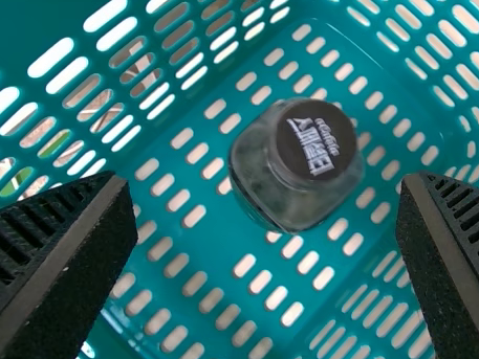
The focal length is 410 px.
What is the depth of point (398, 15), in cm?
33.0
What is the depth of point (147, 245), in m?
0.32
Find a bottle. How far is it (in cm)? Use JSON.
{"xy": [295, 162], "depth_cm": 17.7}
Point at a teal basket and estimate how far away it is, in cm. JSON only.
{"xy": [131, 31], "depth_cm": 22.9}
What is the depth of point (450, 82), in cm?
33.9
